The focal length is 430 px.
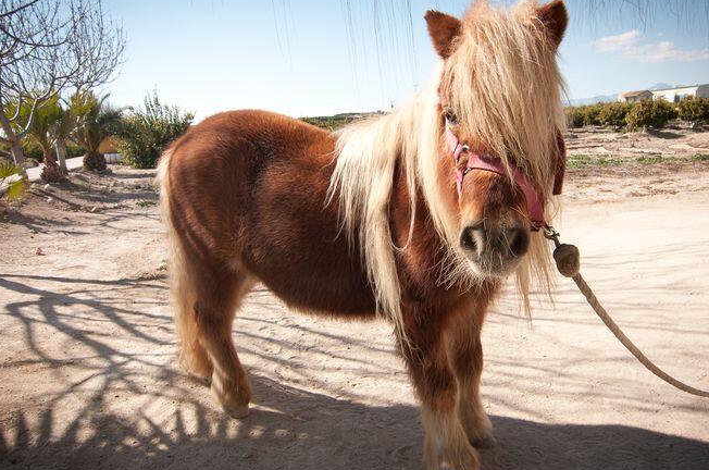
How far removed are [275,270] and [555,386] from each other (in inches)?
78.8

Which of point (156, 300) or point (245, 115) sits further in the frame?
point (156, 300)

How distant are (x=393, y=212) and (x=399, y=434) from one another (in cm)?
136

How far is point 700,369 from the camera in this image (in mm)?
2804

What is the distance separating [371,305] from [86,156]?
2190 cm

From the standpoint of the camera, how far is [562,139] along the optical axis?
182 cm

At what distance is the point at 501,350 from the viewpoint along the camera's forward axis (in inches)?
133

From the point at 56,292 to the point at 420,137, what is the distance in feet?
16.3

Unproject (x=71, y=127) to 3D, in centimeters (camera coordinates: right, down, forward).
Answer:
(-996, -376, 1558)

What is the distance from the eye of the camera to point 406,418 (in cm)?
270

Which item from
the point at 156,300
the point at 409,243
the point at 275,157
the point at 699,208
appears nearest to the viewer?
the point at 409,243

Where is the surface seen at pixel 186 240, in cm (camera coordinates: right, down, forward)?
(-109, 4, 285)

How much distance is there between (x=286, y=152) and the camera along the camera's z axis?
2.54m

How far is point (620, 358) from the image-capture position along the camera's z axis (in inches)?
121

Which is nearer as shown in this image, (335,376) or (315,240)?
(315,240)

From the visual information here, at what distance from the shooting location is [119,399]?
9.71 feet

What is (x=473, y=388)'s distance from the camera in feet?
8.07

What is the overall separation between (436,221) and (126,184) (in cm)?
1677

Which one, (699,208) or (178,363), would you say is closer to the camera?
(178,363)

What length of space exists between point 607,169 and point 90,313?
13896mm

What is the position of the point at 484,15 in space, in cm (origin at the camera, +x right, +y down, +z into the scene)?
(53, -90, 180)

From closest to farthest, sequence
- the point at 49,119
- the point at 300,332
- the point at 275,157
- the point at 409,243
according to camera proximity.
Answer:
the point at 409,243
the point at 275,157
the point at 300,332
the point at 49,119

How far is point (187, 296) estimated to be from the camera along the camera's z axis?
315cm
